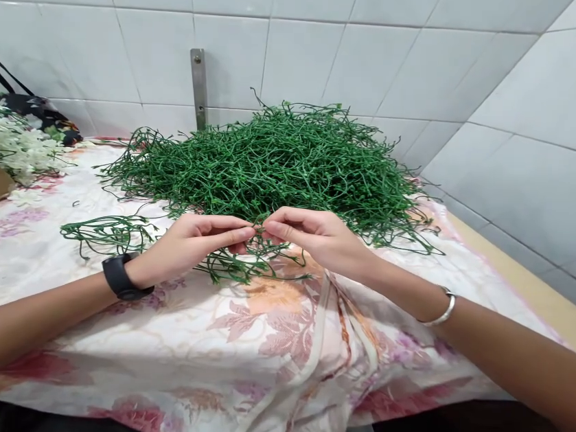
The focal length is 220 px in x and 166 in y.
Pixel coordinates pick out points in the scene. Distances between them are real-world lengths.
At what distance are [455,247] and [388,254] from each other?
0.10 m

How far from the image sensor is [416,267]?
0.30 meters

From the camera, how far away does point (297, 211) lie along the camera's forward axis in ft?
0.68

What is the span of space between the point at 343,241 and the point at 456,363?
177mm

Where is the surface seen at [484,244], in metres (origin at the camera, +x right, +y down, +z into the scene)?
(0.285, 0.059, 0.389)

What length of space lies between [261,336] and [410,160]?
0.78m

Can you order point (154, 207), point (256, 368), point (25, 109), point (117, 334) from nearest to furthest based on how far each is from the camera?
point (117, 334), point (256, 368), point (154, 207), point (25, 109)

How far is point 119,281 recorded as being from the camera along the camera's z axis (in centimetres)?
14.5

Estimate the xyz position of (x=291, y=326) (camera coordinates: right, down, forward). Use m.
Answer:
(0.002, 0.135, 0.200)

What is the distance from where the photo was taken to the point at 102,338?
6.05 inches

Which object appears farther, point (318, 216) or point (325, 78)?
point (325, 78)

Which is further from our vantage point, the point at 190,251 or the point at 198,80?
the point at 198,80

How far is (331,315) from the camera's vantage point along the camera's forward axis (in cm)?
21.9

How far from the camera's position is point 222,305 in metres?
0.20

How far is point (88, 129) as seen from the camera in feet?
1.71

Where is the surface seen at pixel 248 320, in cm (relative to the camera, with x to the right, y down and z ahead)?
(-3.7, 12.9, 19.5)

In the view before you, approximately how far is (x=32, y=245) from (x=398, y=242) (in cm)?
49.0

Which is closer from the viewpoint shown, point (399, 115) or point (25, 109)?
point (25, 109)

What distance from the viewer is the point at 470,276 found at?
1.024 feet

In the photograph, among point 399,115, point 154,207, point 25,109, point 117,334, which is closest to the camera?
point 117,334

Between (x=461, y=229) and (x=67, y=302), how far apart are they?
1.734 feet

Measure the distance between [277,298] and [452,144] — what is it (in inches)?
30.11

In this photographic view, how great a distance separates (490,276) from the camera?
31.5 centimetres
